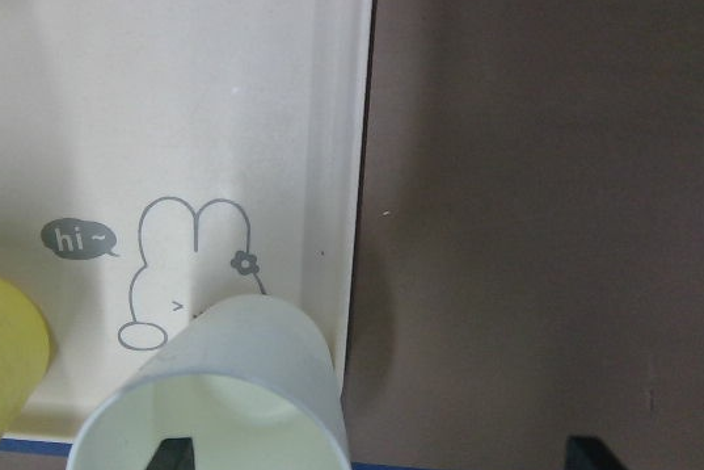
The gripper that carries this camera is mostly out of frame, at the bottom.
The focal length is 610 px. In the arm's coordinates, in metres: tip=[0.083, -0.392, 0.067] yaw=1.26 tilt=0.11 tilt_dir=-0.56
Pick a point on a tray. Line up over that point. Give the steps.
Tray: pixel (142, 108)
Where the gripper would land: (377, 336)
Offset right in the image ~ -0.082 m
Offset up in the image ~ 0.089 m
Image right, in the arm's axes = (cos(yaw), sin(yaw)) = (cos(1.26), sin(1.26)) = (0.306, 0.952)
Image up, in the arm's axes = (-sin(yaw), cos(yaw)) = (-0.952, 0.306)
Move = offset right * image right + offset up * image up = -0.082 * (0.306, 0.952) + 0.089 * (-0.952, 0.306) = (-0.110, -0.051) m
Goal = tip + move = (0.083, -0.392) + (-0.110, -0.051) = (-0.027, -0.443) m
Length of the move = sqrt((-0.110)**2 + (-0.051)**2) = 0.121 m
Already lined up (within 0.02 m)? 0.121 >= 0.02, so no
